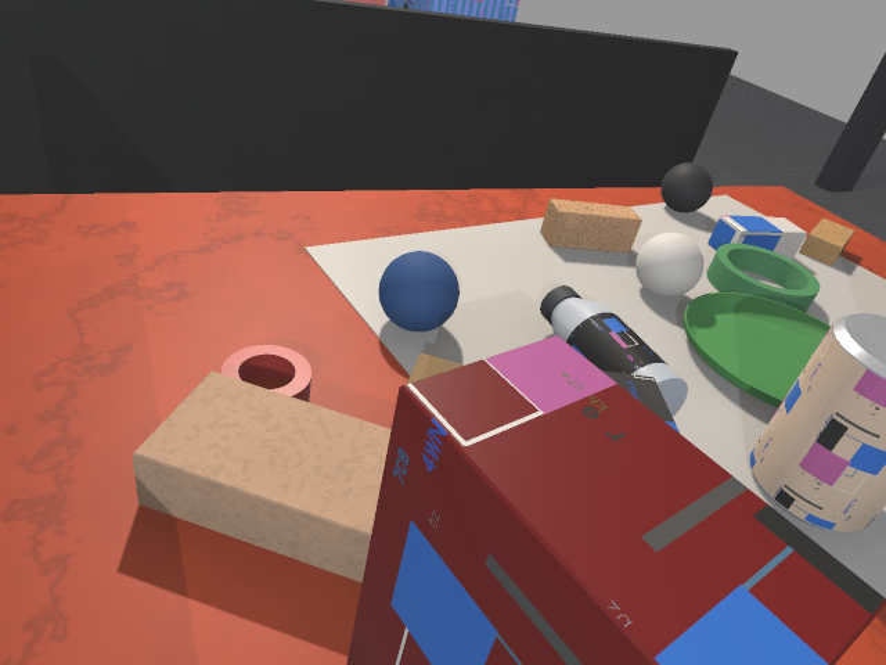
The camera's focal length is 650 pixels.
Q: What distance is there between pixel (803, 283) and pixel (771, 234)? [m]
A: 0.07
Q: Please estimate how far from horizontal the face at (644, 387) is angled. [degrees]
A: 0
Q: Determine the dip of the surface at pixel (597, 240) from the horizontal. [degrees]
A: 90
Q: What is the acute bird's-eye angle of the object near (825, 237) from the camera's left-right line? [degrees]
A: 51
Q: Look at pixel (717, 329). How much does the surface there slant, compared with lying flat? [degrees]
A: 0
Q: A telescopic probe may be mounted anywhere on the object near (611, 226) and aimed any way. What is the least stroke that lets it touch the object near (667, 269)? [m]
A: 0.04
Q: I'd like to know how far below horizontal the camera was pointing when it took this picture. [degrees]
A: 34
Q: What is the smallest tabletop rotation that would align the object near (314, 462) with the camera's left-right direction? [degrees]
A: 15
